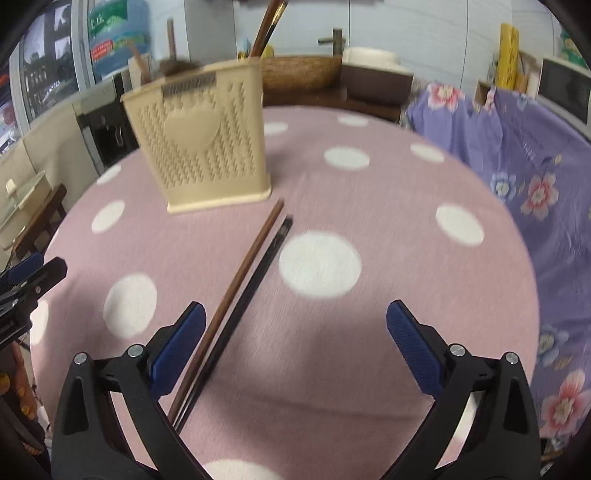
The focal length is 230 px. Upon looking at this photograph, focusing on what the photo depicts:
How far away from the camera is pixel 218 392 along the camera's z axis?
4.76 inches

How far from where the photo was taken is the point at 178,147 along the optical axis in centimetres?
19.2

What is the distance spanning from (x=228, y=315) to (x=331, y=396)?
96mm

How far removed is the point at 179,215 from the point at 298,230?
145 mm

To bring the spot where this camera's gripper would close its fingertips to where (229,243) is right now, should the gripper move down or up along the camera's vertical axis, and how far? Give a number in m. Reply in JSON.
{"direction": "up", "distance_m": 0.032}

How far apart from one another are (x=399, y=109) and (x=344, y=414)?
76.2 centimetres

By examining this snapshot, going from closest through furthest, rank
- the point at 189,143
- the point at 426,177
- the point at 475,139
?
the point at 189,143, the point at 426,177, the point at 475,139

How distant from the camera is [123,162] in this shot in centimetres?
39.2

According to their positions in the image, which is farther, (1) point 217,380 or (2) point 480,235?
(2) point 480,235

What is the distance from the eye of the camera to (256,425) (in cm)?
10.6

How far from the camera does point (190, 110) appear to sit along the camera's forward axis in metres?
0.165

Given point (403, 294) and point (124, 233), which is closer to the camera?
point (403, 294)

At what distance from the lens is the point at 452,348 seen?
0.205ft

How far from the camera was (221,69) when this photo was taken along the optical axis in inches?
5.64

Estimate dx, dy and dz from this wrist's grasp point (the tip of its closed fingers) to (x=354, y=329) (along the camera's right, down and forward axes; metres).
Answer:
(0.041, 0.030, 0.023)

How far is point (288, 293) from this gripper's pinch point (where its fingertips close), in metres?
0.047

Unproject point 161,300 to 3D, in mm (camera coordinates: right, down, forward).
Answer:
(-119, 54, 169)

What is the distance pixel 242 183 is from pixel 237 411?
0.215 meters

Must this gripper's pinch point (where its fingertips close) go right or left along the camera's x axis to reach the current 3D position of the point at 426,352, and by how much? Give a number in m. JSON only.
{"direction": "right", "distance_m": 0.048}

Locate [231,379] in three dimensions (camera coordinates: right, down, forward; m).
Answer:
(-0.044, 0.096, 0.128)

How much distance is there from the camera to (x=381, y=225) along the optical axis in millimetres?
223

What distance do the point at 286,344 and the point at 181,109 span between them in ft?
0.706

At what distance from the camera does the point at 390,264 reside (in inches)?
7.49

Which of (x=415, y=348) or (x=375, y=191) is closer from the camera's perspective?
(x=415, y=348)

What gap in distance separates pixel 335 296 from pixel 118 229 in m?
0.280

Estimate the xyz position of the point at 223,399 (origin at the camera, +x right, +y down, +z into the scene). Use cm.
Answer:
(-4.8, 10.7, 11.7)

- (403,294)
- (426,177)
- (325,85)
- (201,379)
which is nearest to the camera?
(201,379)
